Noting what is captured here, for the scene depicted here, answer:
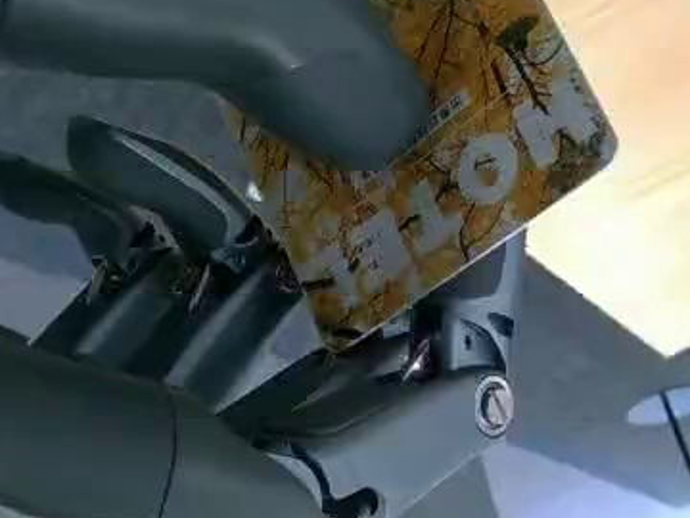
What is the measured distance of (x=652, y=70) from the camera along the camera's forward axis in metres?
0.37

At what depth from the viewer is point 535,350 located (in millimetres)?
2264

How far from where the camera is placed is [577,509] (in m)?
3.48

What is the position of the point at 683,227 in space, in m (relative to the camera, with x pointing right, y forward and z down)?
(0.203, 0.480, -0.019)

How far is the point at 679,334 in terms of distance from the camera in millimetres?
601

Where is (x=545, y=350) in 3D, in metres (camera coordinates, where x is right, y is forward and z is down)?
(0.560, 2.275, 0.253)

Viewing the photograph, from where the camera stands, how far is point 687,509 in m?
3.76

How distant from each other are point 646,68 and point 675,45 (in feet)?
0.05

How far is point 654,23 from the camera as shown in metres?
0.35

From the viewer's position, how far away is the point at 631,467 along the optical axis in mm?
3169

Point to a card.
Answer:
(445, 98)

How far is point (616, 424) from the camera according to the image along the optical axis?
278.6cm
